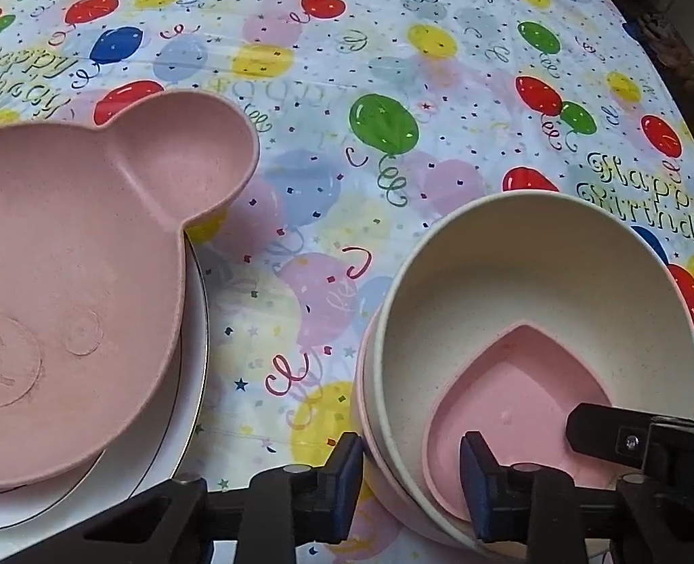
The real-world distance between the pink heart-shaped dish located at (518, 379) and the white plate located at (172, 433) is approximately 0.128 m.
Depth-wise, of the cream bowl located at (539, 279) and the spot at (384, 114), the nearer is the cream bowl located at (539, 279).
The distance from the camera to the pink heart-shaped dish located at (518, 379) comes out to 0.168 m.
